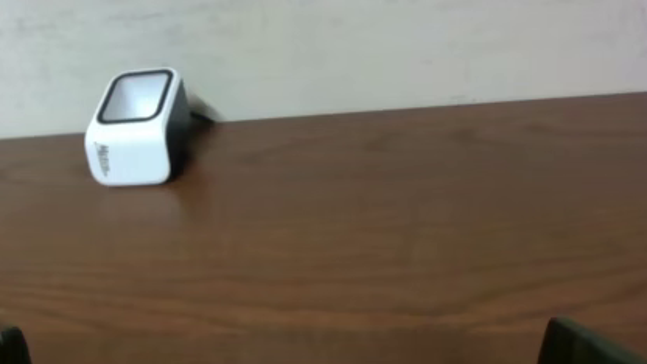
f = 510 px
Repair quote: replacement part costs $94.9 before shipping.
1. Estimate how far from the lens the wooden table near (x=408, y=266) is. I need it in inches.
That's 14.6 in.
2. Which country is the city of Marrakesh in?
Marrakesh is in Morocco.
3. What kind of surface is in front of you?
It is a dark brown surface with a wood grain, set against a pale wall.
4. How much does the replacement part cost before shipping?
$94.9
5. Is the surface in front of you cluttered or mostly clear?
mostly clear
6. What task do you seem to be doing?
unclear, perhaps reaching for an object
